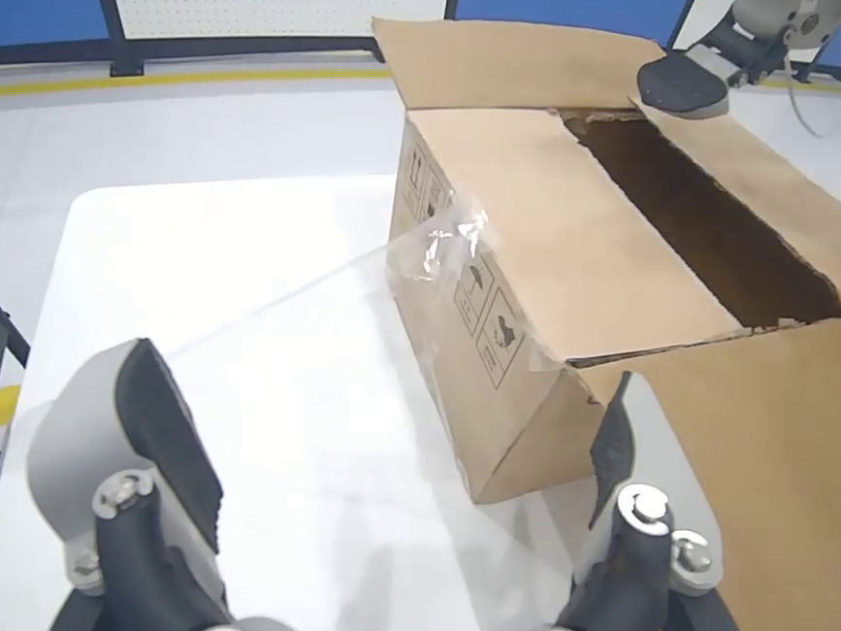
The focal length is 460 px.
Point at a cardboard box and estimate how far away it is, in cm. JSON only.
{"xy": [830, 398], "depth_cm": 21.0}
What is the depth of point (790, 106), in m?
2.610
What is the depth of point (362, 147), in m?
1.738
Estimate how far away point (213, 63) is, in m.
2.037
